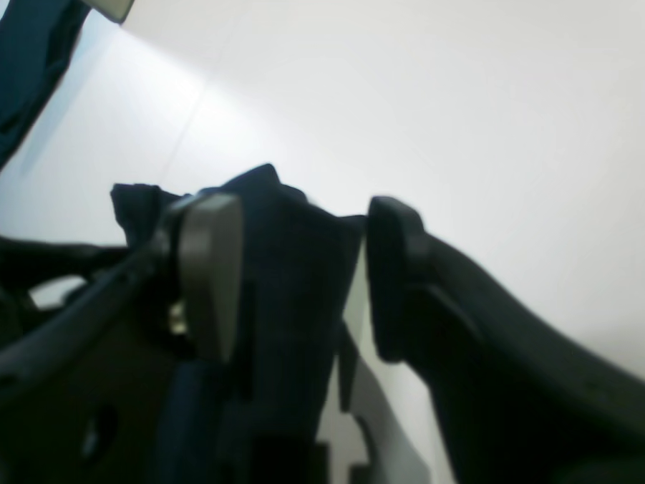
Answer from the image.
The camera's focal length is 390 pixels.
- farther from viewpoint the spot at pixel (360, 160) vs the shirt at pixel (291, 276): the spot at pixel (360, 160)
